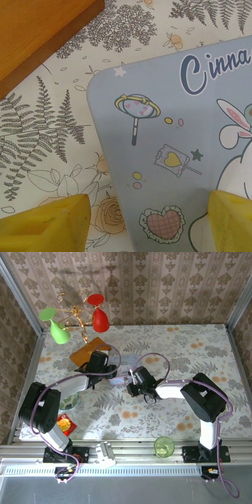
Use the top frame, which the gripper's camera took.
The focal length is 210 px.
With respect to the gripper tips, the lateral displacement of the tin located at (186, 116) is 0.019 meters to the right.
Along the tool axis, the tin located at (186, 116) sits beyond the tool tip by 0.028 meters.
